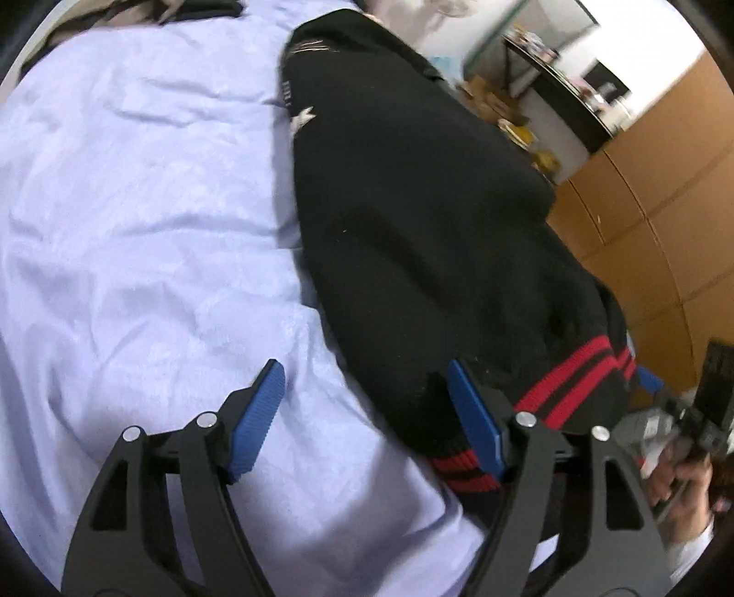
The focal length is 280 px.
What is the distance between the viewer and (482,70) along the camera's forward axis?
1340 millimetres

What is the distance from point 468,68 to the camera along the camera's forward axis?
132.2 centimetres

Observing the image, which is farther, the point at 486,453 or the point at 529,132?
the point at 529,132

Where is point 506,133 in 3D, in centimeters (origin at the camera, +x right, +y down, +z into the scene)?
(85.4, -99.0, 135.8)

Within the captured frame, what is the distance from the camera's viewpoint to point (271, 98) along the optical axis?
0.25 metres

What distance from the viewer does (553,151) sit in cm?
145.1

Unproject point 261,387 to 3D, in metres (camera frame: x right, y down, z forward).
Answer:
(-0.038, 0.033, 0.094)

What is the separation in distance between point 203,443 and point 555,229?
1.57 m

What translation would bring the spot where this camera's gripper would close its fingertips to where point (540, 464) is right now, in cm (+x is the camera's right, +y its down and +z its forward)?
(4.6, 0.9, -7.7)

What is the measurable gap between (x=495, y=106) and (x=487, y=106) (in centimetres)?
5.0

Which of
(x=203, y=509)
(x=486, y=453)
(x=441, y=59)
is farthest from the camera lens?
(x=441, y=59)

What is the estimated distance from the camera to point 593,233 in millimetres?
999

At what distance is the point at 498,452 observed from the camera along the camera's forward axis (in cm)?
6.6

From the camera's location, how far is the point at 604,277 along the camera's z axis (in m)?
0.97

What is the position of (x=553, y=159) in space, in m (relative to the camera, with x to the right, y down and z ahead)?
(1.275, -0.931, 1.442)

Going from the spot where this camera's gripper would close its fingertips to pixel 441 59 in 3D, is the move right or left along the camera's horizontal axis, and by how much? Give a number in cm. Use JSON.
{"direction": "right", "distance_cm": 48.2}

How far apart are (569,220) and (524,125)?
93.0 cm

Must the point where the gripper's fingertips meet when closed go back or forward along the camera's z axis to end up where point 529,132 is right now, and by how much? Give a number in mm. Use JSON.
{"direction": "forward", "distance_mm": 1284}

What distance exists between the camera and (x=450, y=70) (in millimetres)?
1307

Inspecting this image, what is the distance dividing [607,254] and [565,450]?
1401 millimetres

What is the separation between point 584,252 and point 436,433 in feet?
4.63

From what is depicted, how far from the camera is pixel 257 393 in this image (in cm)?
9.0

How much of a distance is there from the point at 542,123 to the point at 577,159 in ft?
1.28

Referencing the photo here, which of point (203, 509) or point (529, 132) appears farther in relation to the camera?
point (529, 132)

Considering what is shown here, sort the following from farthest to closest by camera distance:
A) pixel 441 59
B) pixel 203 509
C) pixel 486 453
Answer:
1. pixel 441 59
2. pixel 486 453
3. pixel 203 509

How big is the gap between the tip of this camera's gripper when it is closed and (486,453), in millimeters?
70
